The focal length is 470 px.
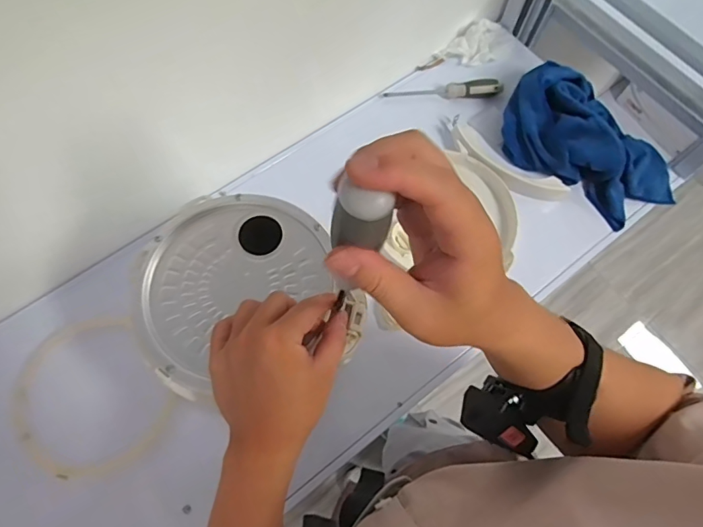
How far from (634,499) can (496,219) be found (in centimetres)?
48.8

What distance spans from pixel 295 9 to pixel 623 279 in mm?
1547

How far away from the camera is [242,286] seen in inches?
17.12

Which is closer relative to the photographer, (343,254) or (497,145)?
(343,254)

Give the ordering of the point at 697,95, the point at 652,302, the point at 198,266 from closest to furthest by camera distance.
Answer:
the point at 198,266
the point at 697,95
the point at 652,302

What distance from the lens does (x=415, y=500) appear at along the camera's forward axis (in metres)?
0.369

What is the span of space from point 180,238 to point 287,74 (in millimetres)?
443

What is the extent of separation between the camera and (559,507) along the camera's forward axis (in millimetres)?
275

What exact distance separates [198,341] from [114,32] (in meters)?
0.552

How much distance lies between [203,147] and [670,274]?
1848 millimetres

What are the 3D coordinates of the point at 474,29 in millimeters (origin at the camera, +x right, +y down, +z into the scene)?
(200, -383, 774)

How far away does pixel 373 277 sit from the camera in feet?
0.800

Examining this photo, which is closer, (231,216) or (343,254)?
(343,254)

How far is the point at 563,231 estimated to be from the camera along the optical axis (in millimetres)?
733

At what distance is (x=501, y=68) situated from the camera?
2.628ft

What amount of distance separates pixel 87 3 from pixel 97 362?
511 millimetres

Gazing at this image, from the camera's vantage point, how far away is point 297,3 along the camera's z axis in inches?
29.02

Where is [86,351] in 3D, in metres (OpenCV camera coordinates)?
(-0.338, 0.113, 0.590)

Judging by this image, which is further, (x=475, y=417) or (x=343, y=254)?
(x=475, y=417)

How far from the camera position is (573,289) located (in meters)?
1.726

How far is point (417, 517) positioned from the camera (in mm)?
344

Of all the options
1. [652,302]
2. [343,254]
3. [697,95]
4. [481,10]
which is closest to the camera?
[343,254]

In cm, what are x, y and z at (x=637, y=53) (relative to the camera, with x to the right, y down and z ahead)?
(42.9, -31.6, 71.4)
